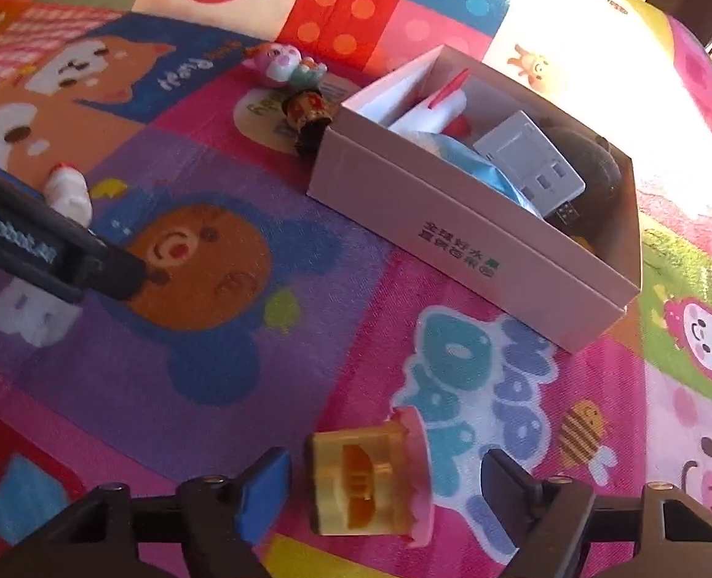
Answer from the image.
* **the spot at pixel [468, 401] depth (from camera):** 22.3 centimetres
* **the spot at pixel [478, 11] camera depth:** 38.6 centimetres
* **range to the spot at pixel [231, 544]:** 6.5 centimetres
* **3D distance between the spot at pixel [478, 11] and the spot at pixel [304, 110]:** 23.2 centimetres
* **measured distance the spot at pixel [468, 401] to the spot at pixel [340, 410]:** 6.7 centimetres
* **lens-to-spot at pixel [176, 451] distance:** 17.1 centimetres
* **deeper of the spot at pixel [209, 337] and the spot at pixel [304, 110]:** The spot at pixel [304, 110]
